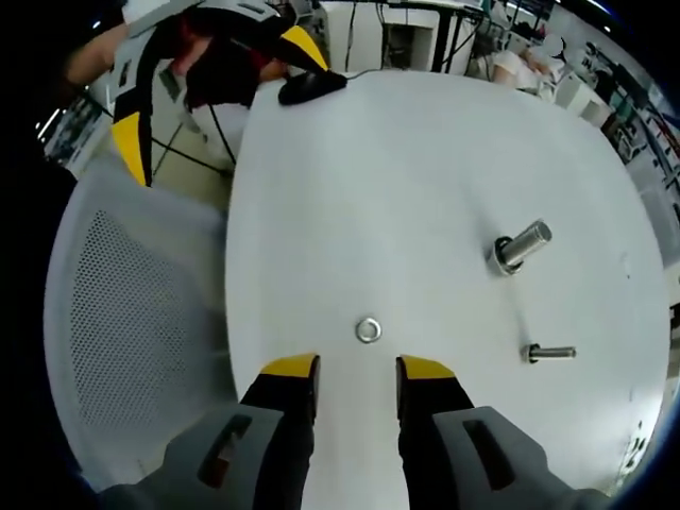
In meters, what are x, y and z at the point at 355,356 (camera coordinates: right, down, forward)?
(0.005, 0.071, 0.156)

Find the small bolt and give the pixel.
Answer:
(548, 352)

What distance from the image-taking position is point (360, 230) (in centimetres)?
19.0

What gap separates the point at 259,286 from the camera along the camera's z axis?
17.9 cm

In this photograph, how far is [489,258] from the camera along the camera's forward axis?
172mm

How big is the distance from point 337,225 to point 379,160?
88mm

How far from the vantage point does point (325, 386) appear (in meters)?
0.15

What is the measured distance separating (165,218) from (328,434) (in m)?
0.23

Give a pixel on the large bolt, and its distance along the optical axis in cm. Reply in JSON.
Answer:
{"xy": [517, 247], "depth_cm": 13.6}

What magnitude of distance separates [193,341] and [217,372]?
3.4 cm

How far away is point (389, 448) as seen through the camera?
12.7 centimetres

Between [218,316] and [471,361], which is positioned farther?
[218,316]

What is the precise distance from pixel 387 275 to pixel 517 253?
0.356 feet

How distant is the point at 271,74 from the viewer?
0.62m

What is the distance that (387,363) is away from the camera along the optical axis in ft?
0.50

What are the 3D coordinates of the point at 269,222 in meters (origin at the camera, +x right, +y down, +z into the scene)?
(-0.073, -0.034, 0.199)

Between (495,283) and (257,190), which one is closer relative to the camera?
(495,283)

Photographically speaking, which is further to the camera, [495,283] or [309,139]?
[309,139]

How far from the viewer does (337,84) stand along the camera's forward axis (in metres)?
0.27
